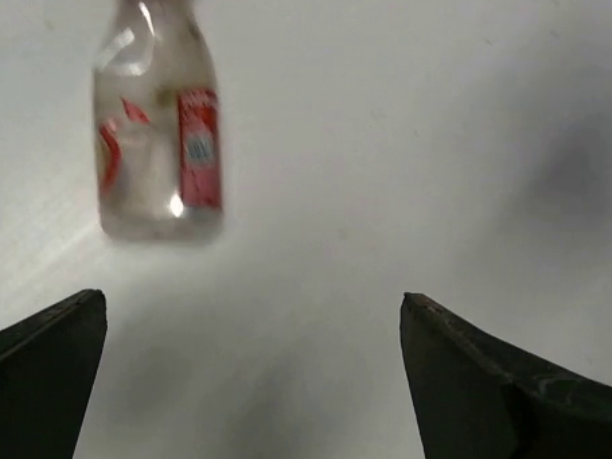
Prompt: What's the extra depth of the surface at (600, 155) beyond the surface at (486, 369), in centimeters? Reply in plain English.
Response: About 27.4 centimetres further away.

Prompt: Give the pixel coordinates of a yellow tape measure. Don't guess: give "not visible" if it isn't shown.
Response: not visible

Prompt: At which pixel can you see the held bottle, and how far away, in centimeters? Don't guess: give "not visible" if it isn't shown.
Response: not visible

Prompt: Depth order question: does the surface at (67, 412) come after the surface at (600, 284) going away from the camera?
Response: no

